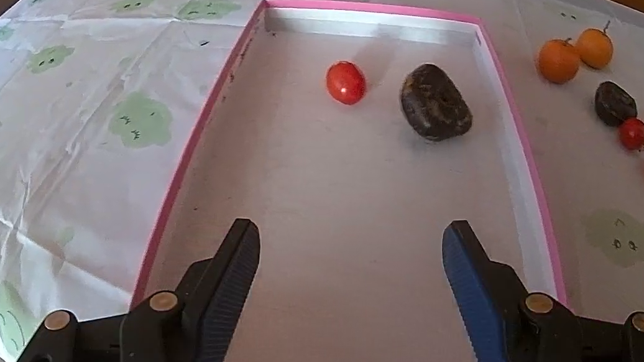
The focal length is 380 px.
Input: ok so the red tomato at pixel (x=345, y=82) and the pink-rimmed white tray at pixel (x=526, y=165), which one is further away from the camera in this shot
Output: The red tomato is farther.
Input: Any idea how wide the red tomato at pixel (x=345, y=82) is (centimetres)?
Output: 2.7 centimetres or so.
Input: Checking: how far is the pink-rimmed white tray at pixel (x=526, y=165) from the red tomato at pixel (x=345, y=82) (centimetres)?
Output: The distance is about 12.4 centimetres.
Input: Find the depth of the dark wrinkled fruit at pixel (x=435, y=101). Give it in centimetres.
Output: 22.3 centimetres or so.
